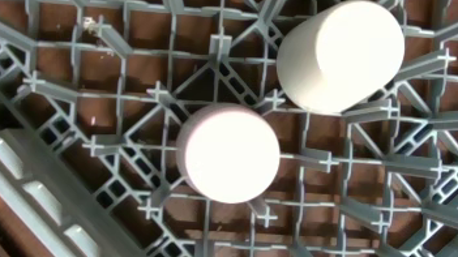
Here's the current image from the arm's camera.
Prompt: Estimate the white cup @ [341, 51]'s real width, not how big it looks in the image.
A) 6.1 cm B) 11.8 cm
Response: A

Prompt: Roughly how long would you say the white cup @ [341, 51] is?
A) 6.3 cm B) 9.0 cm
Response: B

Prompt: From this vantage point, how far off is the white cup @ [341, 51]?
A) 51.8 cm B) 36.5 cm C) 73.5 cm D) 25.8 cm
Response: D

